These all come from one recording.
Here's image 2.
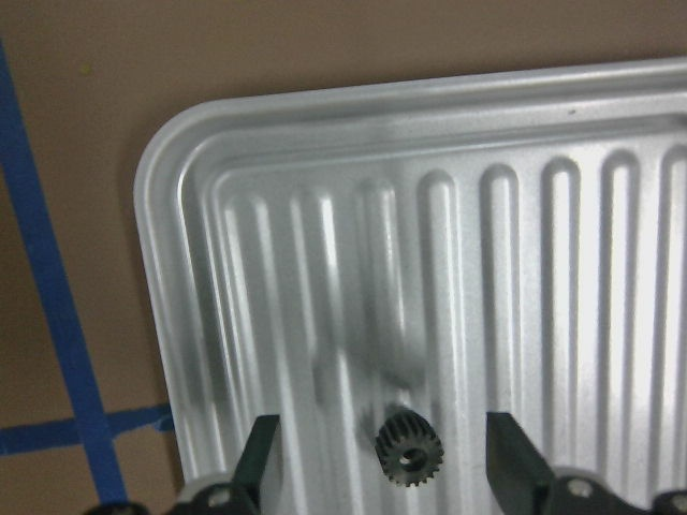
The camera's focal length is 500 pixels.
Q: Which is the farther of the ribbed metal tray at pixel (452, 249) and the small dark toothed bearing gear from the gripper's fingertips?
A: The ribbed metal tray.
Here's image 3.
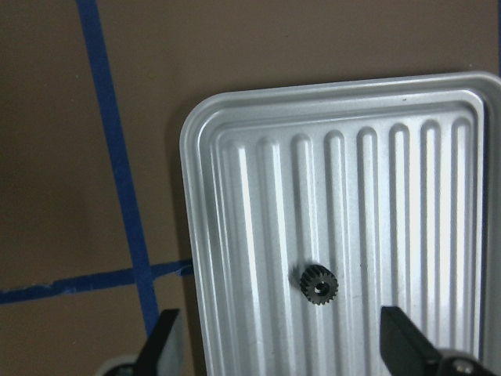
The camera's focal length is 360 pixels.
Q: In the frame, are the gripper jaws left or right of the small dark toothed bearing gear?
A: Left.
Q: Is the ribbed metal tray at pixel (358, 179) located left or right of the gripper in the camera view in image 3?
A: Right.
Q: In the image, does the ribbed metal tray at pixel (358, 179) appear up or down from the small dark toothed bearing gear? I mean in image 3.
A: Up.
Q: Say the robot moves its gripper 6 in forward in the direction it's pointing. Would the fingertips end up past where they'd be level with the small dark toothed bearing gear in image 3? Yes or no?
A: Yes.
